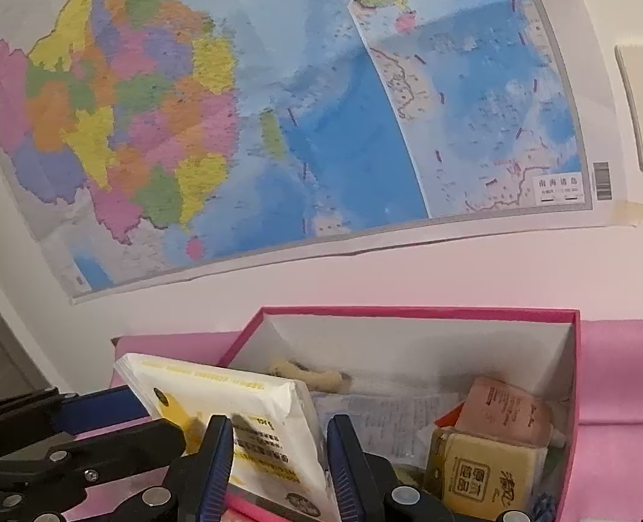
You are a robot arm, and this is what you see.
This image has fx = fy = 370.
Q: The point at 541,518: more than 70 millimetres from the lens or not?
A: yes
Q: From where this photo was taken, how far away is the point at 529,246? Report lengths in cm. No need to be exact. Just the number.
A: 26
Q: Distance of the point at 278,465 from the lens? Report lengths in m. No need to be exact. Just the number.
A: 0.12
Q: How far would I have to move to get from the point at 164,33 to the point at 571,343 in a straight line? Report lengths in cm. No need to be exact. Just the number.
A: 42
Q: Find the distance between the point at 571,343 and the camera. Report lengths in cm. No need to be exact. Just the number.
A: 21
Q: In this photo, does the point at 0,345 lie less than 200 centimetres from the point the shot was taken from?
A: yes
